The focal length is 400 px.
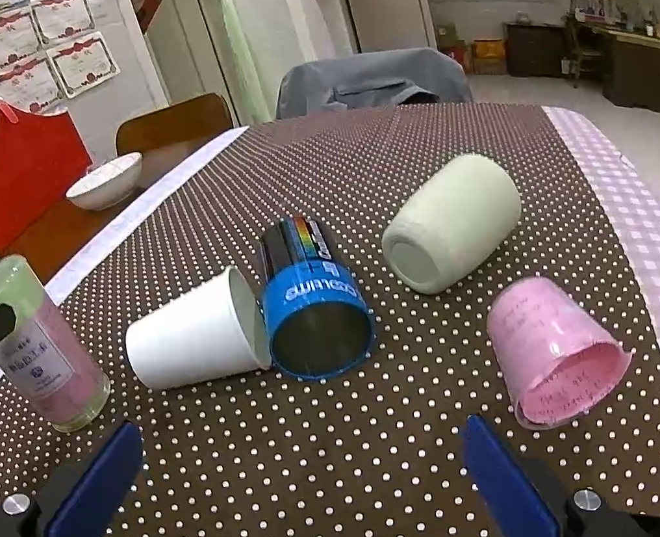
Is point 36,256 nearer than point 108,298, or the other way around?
point 108,298

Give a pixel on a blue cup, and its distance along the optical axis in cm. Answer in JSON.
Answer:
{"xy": [319, 307], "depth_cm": 23.1}

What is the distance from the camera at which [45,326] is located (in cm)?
22.7

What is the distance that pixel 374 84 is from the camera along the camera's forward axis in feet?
3.106

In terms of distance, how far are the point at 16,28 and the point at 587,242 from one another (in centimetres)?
151.0

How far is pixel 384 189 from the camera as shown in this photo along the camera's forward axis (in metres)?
0.459

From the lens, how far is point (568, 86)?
10.984ft

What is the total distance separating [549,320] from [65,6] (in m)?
1.635

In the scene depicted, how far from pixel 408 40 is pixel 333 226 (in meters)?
3.623

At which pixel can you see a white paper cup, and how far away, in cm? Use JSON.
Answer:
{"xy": [190, 346], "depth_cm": 23.9}

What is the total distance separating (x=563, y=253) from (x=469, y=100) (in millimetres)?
741

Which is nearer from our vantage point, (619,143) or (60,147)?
(60,147)

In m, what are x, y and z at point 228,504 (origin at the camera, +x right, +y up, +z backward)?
(-0.056, -0.132, -0.192)

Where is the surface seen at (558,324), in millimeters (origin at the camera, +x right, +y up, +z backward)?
(118, -26, -181)

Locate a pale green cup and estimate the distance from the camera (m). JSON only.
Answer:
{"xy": [456, 223], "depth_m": 0.269}

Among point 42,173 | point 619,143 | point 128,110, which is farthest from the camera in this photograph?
point 619,143

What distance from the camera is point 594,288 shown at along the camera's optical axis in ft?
0.875

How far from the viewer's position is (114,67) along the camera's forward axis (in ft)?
4.110

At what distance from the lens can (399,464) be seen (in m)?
0.198

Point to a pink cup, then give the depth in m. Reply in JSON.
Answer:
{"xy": [553, 346], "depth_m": 0.173}

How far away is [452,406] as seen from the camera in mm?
221
